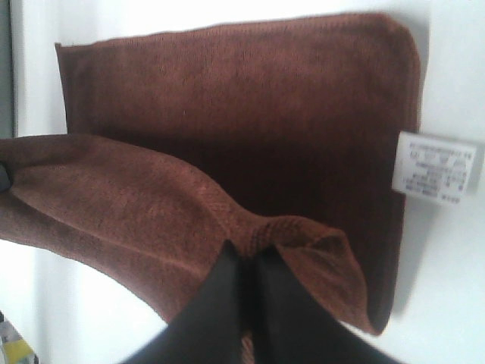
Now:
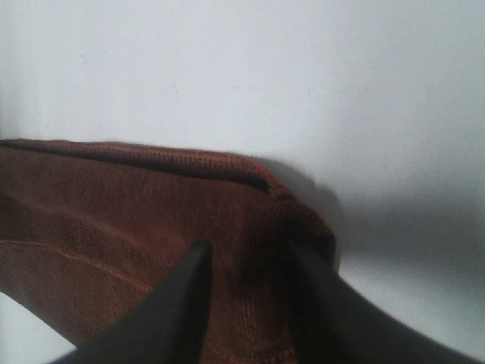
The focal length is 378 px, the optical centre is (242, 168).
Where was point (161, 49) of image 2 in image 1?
out of view
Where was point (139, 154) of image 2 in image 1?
[252, 25]
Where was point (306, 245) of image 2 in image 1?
on the gripper
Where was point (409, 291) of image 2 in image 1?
out of view
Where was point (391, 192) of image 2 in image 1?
out of view
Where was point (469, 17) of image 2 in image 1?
out of view
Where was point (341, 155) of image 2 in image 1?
out of view
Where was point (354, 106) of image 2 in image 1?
out of view
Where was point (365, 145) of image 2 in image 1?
out of view
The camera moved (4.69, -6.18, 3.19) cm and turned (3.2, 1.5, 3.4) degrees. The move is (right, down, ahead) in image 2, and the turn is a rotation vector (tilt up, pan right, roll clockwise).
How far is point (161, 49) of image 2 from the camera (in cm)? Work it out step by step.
In image 1: out of view, so can't triangulate
Depth ≈ 17.8 cm
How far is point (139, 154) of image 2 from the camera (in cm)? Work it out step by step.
In image 1: (252, 25)
Lens distortion: small
Corrected for the turn = (252, 25) rotated by (-3.2, -1.5, -3.4) degrees = (234, 49)
Parallax in y = 49 - 154 = -105 px
Pixels from centre = 49 - 168 = -119 px
Depth = (focal length · move down - pixels from centre · move ahead) / parallax = (378 · (-6.18) - (-119) · 3.19) / (-105) = (-2336.04 - (-379.61)) / (-105) = -1956.43 / (-105) = 18.6 cm
